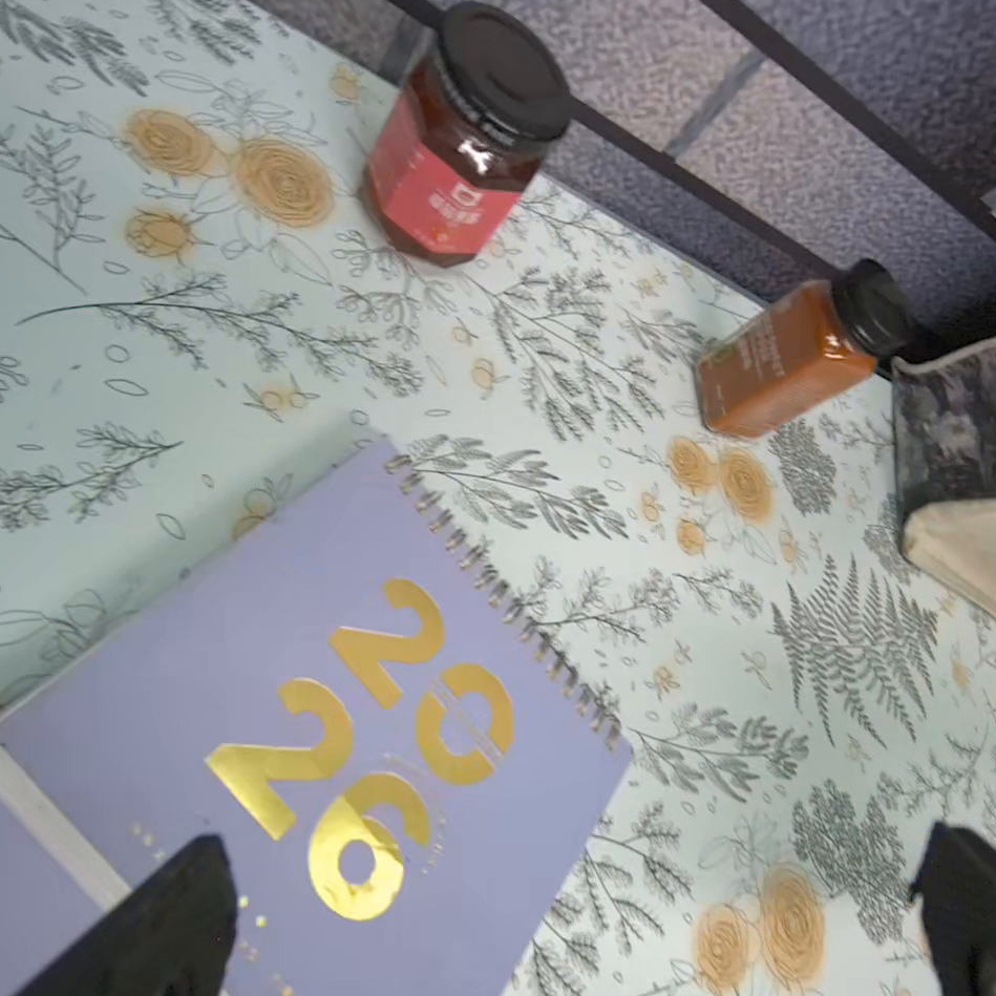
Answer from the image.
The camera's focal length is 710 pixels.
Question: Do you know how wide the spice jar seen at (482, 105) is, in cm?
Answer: 5.6 cm

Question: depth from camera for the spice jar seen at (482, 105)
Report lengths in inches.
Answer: 9.7 in

